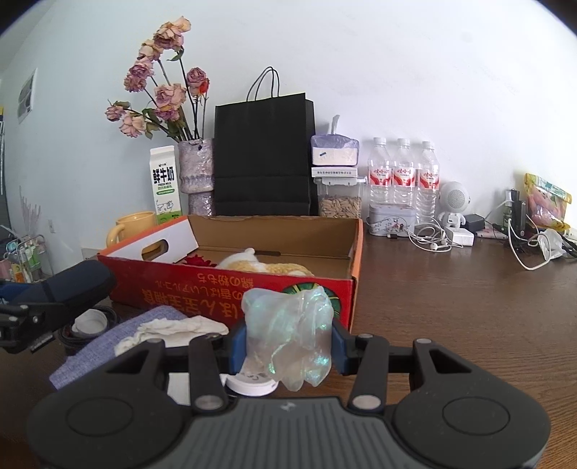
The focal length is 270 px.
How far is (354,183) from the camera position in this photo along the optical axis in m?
0.55

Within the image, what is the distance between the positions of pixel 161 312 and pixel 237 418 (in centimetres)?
20.8

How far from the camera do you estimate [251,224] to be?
1.535 ft

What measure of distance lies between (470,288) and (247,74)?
2.513 ft

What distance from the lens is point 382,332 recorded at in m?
0.26

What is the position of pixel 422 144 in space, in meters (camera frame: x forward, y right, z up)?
(0.576, 0.338, 0.296)

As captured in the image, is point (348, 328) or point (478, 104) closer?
point (348, 328)

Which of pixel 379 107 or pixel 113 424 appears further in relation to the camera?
pixel 379 107

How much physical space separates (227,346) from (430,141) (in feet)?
2.34

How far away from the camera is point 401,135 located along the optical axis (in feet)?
1.97

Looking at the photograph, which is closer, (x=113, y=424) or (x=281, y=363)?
(x=113, y=424)

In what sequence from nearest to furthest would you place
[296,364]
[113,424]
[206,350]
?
[113,424] < [206,350] < [296,364]

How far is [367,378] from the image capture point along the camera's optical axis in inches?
2.61

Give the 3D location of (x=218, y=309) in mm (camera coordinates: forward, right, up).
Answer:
(263, -72, -50)

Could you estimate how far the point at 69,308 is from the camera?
0.556 ft

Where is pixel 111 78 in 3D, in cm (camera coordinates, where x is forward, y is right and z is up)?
(74.7, -75.6, 77.4)

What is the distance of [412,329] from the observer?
259 mm

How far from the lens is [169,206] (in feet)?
2.21

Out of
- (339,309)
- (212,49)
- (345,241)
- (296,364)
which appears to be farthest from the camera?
(212,49)

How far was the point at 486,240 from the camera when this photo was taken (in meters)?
0.54

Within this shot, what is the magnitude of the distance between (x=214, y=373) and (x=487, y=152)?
80.3 cm

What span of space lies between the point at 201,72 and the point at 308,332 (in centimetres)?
65.6

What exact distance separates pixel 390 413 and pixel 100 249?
55.13 inches
